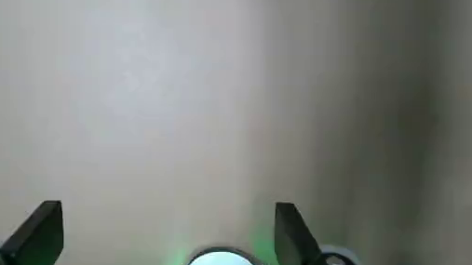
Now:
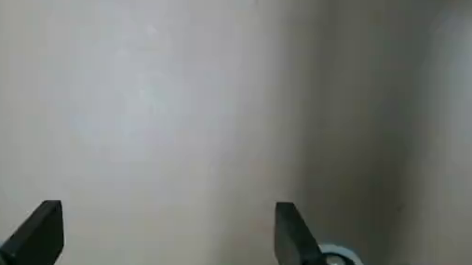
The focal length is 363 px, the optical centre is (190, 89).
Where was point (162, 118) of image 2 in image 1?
[190, 72]
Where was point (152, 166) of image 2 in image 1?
[187, 122]
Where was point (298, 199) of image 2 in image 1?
[335, 129]
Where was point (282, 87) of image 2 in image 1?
[306, 20]
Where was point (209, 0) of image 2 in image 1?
out of view
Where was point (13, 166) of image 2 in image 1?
[50, 146]
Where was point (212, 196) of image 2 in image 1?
[251, 140]
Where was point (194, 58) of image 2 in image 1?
[212, 5]
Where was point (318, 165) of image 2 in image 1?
[351, 92]
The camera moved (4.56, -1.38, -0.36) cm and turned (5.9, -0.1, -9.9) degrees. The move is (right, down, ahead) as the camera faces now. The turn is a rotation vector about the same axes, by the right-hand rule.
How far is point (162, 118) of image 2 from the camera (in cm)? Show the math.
Match in image 1: (190, 72)
Lens distortion: small
With the camera's turn undone = (190, 72) rotated by (-5.9, 0.1, 9.9) degrees = (190, 110)
Shift in x = 190 − 162 = 28 px
Pixels from centre = 190 − 190 = 0 px
Depth = (focal length × move right − pixels from centre × move ahead) / shift = (363 × 4.56 − 0 × (-0.36)) / 28 = (1655.28 − 0) / 28 = 1655.28 / 28 = 59.1 cm
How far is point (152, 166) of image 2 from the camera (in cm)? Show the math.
Match in image 1: (187, 122)
Lens distortion: small
With the camera's turn undone = (187, 122) rotated by (-5.9, 0.1, 9.9) degrees = (179, 159)
Shift in x = 179 − 152 = 27 px
Pixels from centre = 179 − 190 = -11 px
Depth = (focal length × move right − pixels from centre × move ahead) / shift = (363 × 4.56 − (-11) × (-0.36)) / 27 = (1655.28 − 3.96) / 27 = 1651.32 / 27 = 61.2 cm
